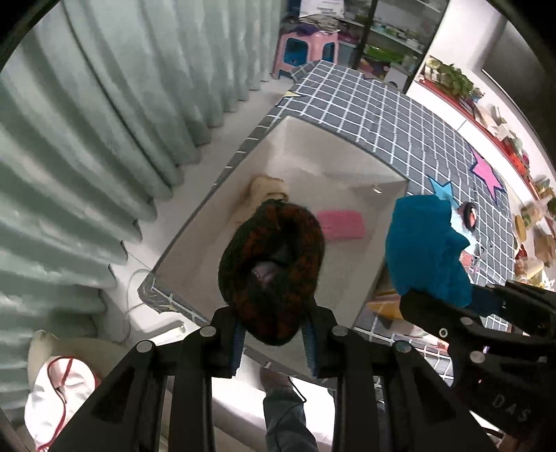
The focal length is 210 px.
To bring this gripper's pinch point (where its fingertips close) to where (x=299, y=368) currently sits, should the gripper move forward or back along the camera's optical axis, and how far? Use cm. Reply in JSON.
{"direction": "forward", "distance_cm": 5.0}

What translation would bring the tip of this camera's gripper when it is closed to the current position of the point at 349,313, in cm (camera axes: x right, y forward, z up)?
(8.7, 9.0, -5.1)

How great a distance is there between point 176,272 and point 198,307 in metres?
0.059

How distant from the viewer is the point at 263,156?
294 mm

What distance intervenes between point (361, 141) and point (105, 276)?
107.7 centimetres

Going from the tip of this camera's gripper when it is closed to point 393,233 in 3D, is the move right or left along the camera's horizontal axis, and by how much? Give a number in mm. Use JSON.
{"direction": "right", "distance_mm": 60}

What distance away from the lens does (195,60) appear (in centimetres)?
60.8

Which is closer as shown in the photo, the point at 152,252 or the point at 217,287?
the point at 217,287

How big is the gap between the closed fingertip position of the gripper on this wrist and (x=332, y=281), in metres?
0.188

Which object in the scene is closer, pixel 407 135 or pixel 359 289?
pixel 359 289

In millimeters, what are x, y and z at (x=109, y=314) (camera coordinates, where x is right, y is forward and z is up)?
(-783, 753, -370)

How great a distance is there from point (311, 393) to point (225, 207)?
2.663 ft

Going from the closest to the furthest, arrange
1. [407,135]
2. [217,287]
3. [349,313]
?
[349,313] → [217,287] → [407,135]

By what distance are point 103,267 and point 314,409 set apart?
1107mm

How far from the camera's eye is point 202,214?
0.226m

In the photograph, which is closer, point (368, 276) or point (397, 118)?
point (368, 276)

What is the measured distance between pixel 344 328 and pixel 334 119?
0.447 m

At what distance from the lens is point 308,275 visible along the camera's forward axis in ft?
0.295

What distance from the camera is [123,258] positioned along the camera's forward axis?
31.74 inches

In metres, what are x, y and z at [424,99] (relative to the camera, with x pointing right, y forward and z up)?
(1.218, 1.110, 1.106)

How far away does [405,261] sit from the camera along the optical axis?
0.304 ft

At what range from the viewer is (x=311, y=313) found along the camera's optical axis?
90mm

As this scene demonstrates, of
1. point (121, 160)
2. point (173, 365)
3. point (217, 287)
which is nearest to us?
point (173, 365)

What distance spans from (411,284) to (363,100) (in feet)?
1.744

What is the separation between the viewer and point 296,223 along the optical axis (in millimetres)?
102

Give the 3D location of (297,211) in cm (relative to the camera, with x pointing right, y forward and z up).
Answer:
(1.2, 10.5, 1.3)

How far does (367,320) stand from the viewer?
28.3cm
